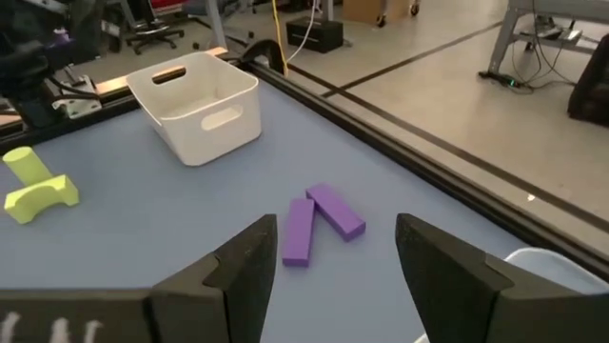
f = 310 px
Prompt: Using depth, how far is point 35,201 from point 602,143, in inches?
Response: Around 90.8 in.

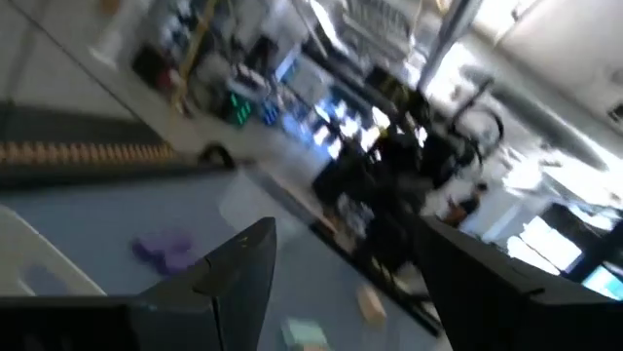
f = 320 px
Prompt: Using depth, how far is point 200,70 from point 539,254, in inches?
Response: Around 215.9 in.

